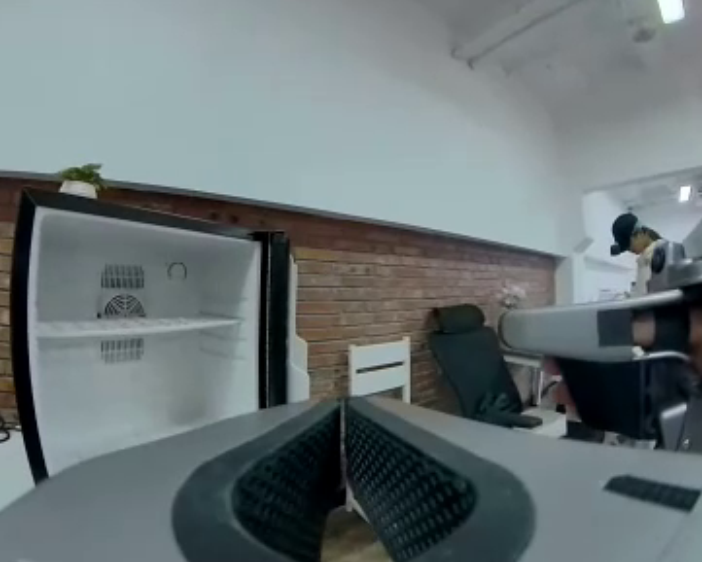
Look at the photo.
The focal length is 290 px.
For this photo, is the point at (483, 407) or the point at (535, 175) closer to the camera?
The point at (483, 407)

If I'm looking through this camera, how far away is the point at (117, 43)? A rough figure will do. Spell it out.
Sixty-eight centimetres

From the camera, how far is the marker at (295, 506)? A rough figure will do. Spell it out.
Not visible

